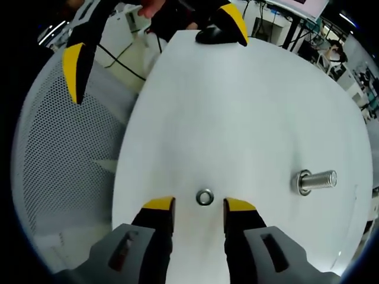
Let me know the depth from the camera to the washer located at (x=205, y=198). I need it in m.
Its depth is about 0.126 m.

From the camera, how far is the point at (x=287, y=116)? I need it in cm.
About 15.4 cm from the camera.

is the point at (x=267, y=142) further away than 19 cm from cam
nope

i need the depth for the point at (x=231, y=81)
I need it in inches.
6.9 in.

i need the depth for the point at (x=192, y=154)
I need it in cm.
14.2 cm from the camera.

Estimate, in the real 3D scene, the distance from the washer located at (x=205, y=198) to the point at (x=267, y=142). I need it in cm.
That's roughly 10.3 cm.

